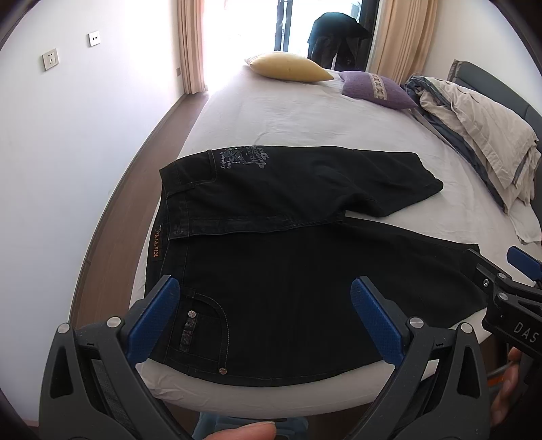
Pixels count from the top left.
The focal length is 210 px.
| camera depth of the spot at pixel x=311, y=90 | 86.3cm. |
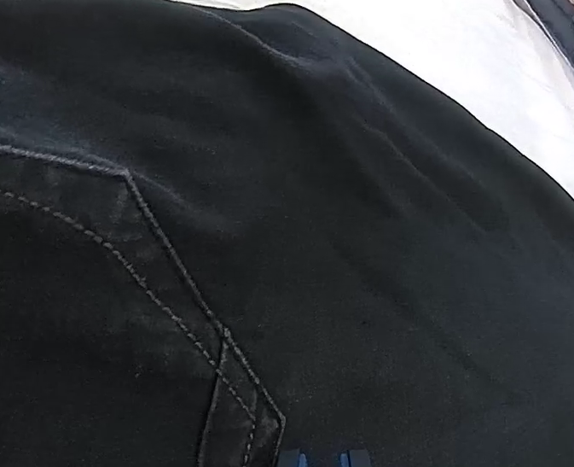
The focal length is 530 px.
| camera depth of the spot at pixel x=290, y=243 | 14.7cm. |
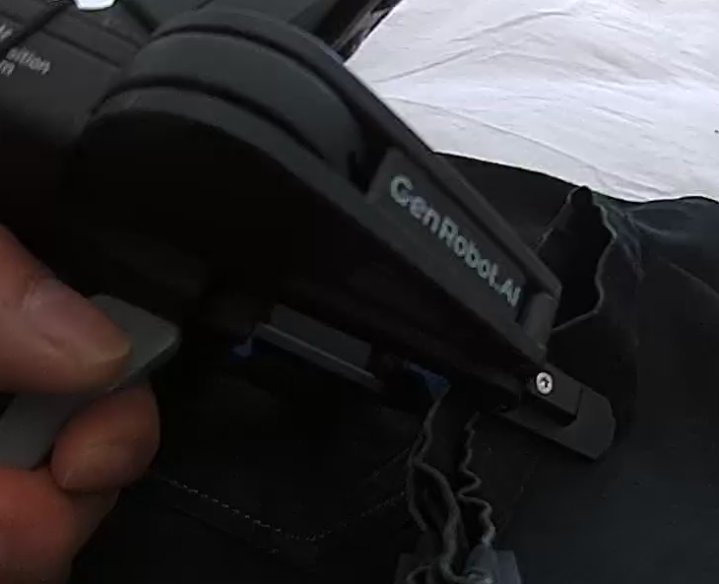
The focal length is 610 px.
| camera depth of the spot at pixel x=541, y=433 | 13.8cm. |
